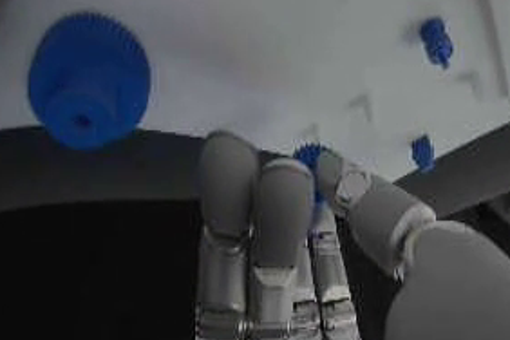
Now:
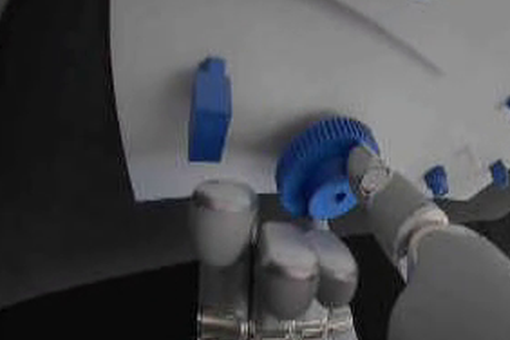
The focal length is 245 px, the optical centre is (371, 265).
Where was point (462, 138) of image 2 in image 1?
[353, 78]
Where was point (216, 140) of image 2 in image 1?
moved
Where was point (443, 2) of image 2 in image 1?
out of view
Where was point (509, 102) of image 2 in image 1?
[422, 29]
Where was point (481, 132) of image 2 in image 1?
[386, 78]
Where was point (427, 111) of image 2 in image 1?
[271, 11]
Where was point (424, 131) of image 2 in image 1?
[277, 48]
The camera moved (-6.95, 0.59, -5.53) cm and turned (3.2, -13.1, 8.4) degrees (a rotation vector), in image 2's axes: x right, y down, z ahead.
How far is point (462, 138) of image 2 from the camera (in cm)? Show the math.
Same point in image 1: (353, 78)
Lens distortion: too large to triangulate
Depth by eye ≈ 18.7 cm
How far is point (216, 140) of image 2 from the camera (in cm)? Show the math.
Same point in image 1: it moved, so can't triangulate
Depth by eye ≈ 6.7 cm
